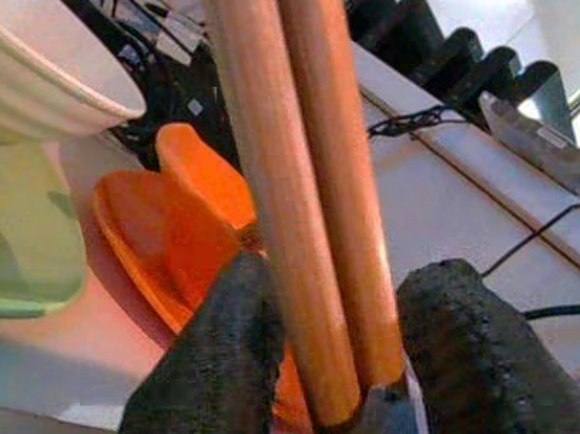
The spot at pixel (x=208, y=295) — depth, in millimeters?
Approximately 91 millimeters.

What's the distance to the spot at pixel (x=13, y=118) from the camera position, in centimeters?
Somewhere near 21.0 centimeters.

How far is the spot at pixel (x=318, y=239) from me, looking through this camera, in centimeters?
7.5 centimeters, roughly.

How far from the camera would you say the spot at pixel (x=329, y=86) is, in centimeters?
About 7.5 centimeters.

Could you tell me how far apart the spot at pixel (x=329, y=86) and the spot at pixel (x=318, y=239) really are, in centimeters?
roughly 2.0 centimeters

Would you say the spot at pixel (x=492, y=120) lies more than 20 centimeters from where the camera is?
yep

